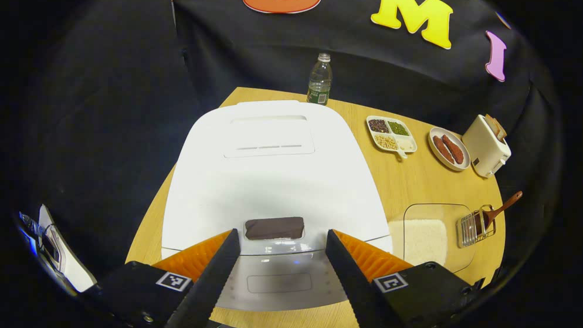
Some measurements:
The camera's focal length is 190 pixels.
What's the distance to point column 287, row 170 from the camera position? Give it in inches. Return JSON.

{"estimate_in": 8.1}

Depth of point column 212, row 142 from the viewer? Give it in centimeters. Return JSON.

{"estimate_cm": 22.7}

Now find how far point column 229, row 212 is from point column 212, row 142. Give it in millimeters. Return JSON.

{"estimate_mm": 112}

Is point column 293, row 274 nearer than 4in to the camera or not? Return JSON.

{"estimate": false}

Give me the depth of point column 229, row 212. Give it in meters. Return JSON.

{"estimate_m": 0.170}

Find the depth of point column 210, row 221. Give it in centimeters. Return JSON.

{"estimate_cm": 16.2}

